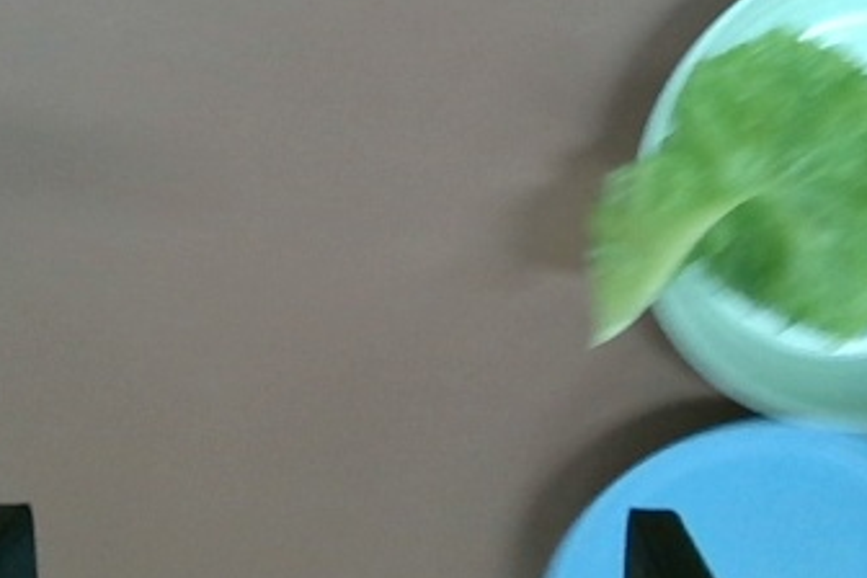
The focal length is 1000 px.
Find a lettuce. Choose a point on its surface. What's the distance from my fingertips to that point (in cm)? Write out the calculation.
Where the fingertips would meet: at (330, 564), depth: about 16.4 cm
Lettuce: at (798, 192), depth: about 39.4 cm
Ahead = object depth - fingertip depth = 39.4 - 16.4 = 23.0 cm
Right of the fingertips: about 17.1 cm
Down from the fingertips: about -6.0 cm
Total distance = sqrt(ahead^2 + right^2 + down^2) = sqrt(23.0^2 + 17.1^2 + (-6.0)^2) = 29.3 cm
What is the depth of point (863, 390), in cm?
41.6
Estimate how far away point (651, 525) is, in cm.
14.1
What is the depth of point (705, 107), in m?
0.39
